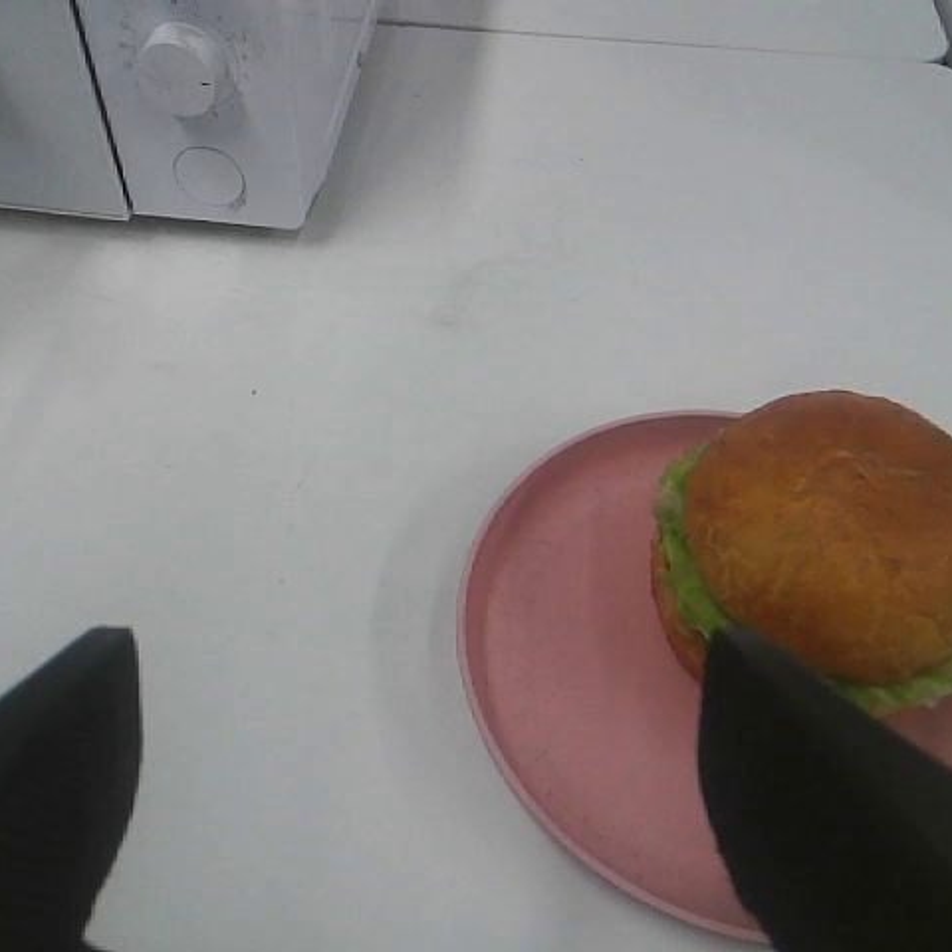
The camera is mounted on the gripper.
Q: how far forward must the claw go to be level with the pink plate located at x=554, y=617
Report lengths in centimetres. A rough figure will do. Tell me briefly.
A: Estimated 23 cm.
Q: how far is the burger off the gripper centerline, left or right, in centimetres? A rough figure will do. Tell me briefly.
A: Looks like 13 cm right.
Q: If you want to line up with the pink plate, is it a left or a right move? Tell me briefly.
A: Looks like right.
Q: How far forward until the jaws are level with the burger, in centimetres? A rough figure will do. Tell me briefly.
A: That'd be 17 cm.
